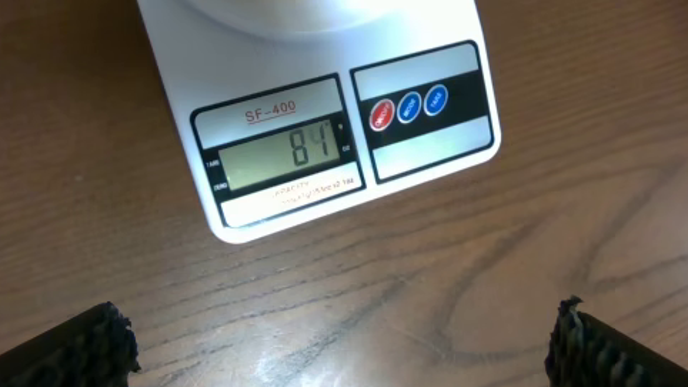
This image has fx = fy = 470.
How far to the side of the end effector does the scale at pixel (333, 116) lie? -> Left by 5 millimeters.
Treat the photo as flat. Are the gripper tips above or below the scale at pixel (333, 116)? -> Below.
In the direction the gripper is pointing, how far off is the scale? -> Around 131 millimeters.
